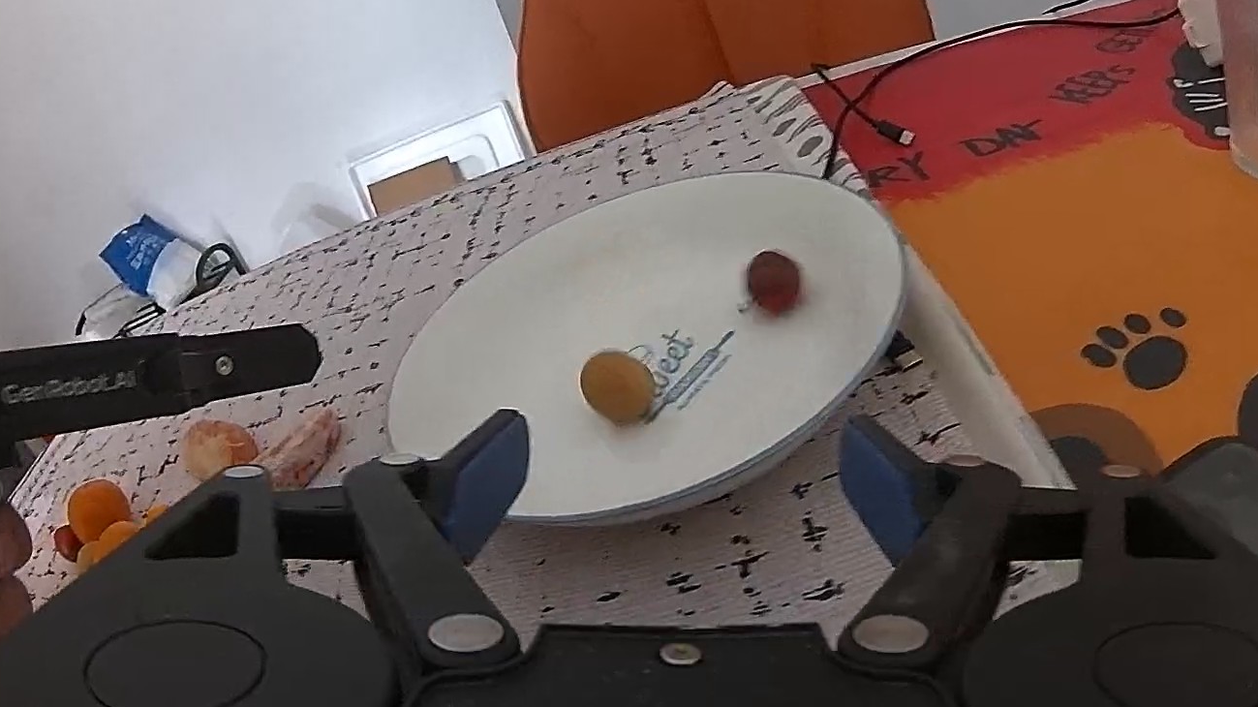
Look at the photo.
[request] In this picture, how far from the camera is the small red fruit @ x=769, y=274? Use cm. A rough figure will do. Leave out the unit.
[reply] 29
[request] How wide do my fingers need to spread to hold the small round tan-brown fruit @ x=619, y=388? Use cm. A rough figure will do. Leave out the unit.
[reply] 3
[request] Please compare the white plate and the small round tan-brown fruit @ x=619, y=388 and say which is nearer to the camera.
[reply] small round tan-brown fruit
